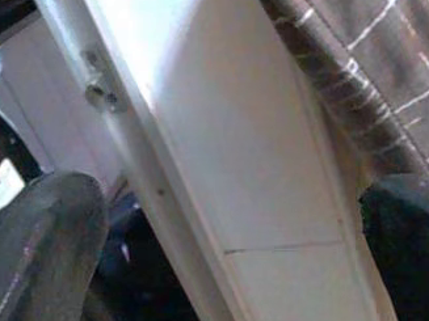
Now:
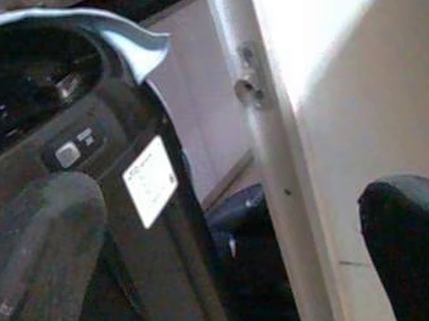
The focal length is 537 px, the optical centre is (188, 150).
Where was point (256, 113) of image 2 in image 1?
[113, 117]
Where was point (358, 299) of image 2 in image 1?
[248, 284]
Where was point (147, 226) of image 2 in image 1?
hidden
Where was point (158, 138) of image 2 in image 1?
[6, 161]
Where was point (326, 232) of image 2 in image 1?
[205, 225]
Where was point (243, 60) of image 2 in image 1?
[88, 65]
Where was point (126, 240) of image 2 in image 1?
out of view
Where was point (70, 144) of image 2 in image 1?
out of view
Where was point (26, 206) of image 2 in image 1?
on the gripper
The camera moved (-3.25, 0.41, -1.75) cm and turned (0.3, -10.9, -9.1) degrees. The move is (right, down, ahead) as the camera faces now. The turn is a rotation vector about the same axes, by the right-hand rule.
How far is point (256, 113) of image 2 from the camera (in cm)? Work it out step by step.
Match in image 1: (113, 117)
Lens distortion: small
With the camera's turn undone = (113, 117) rotated by (-0.3, 10.9, 9.1) degrees = (221, 117)
Parallax in x = 221 - 256 = -35 px
Pixels from centre = 221 - 188 = 33 px
Depth = (focal length · move right - pixels from centre · move ahead) / parallax = (537 · (-3.25) - 33 · (-1.75)) / (-35) = (-1745.25 - (-57.75)) / (-35) = -1687.5 / (-35) = 48.2 cm
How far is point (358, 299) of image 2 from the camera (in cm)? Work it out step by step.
Match in image 1: (248, 284)
Lens distortion: small
With the camera's turn undone = (248, 284) rotated by (-0.3, 10.9, 9.1) degrees = (331, 308)
Parallax in x = 331 - 358 = -27 px
Pixels from centre = 331 - 188 = 143 px
Depth = (focal length · move right - pixels from centre · move ahead) / parallax = (537 · (-3.25) - 143 · (-1.75)) / (-27) = (-1745.25 - (-250.25)) / (-27) = -1495 / (-27) = 55.4 cm
